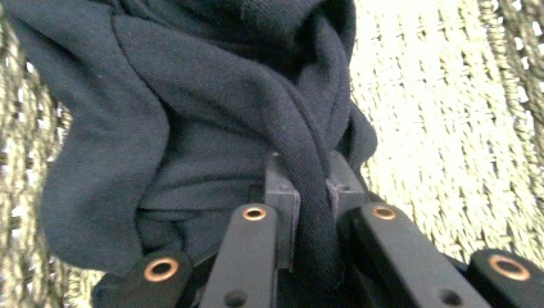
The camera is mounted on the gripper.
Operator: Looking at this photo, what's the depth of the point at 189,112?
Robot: Estimated at 10.7 centimeters.
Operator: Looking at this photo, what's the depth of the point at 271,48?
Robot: Estimated at 11.8 centimeters.
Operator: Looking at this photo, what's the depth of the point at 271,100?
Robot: Estimated at 8.8 centimeters.
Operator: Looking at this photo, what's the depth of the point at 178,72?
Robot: Estimated at 9.6 centimeters.
